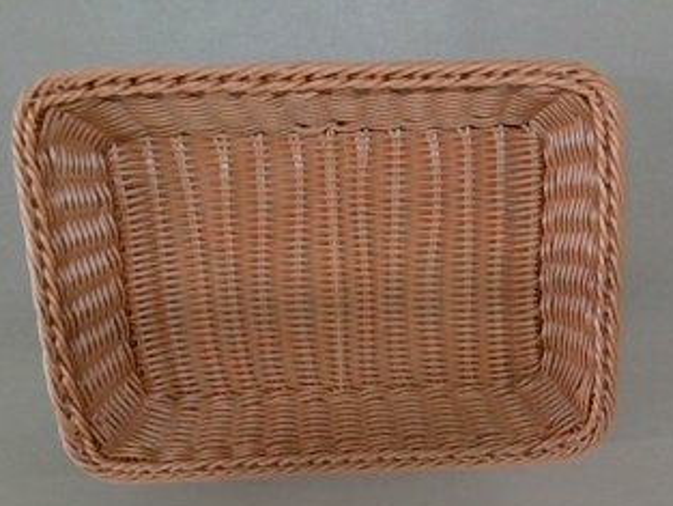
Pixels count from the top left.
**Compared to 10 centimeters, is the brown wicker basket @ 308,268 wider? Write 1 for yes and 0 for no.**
1

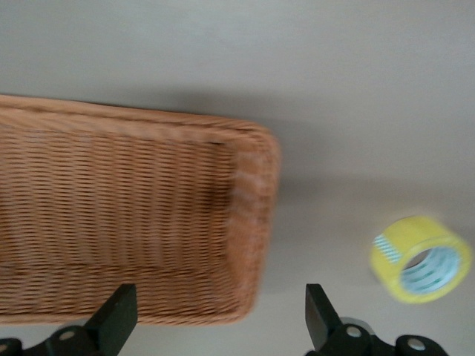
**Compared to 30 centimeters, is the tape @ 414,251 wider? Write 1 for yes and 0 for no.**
0

